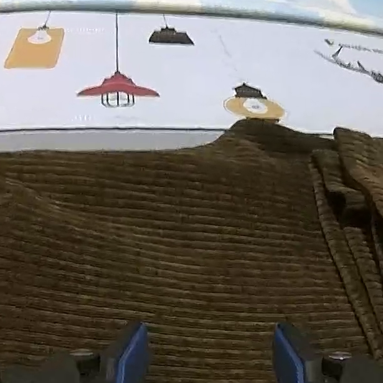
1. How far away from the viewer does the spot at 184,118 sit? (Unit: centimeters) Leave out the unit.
43
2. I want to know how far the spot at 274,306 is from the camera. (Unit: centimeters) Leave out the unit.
25
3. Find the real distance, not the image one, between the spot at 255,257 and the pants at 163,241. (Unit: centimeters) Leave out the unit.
6
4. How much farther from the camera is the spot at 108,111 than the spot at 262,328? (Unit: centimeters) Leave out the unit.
19
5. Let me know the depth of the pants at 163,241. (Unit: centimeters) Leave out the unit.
27
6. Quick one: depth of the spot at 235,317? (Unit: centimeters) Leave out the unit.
24
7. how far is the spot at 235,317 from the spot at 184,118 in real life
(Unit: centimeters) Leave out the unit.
24
